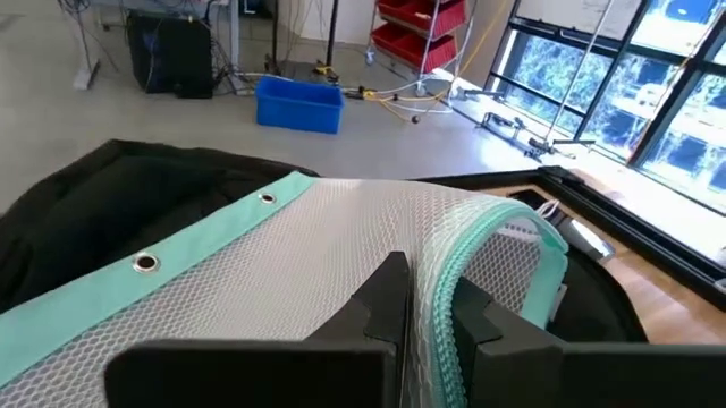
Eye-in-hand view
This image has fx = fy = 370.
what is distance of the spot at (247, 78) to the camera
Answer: 305.8 cm
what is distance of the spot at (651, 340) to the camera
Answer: 38.4 cm
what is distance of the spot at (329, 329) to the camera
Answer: 6.3 cm
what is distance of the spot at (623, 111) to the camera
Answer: 285.5 cm
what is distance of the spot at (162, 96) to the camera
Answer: 255.3 cm
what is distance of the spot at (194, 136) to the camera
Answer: 215.8 cm
